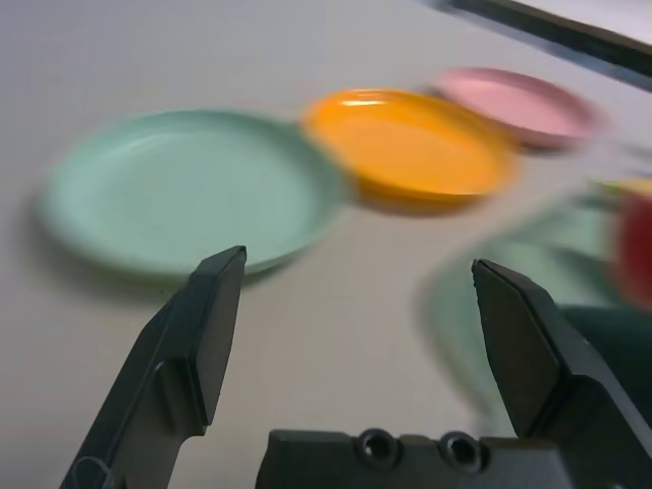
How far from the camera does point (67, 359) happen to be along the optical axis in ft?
0.713

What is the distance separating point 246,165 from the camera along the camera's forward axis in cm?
34.4

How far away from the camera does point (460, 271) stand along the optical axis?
0.285 metres

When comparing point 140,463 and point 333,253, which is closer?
point 140,463

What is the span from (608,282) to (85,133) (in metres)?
0.444

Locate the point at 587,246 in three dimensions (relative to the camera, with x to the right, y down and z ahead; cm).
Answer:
(20.5, 0.0, 31.4)

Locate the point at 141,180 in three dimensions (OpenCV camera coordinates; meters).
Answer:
(-0.147, -0.052, 0.320)

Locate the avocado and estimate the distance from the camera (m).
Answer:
[611,341], 0.181 m

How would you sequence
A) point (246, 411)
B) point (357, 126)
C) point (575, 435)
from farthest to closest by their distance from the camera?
point (357, 126) > point (246, 411) > point (575, 435)

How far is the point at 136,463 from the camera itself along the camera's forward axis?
0.222 ft

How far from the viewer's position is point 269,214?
0.306m

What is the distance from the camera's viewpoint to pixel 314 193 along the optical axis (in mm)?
311

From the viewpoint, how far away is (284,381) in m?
0.218

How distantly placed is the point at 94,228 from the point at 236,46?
0.350 m

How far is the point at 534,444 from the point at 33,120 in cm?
45.3

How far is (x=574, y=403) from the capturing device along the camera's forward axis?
0.262 ft

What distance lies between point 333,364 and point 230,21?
0.549m

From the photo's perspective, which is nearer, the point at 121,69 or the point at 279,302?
the point at 279,302
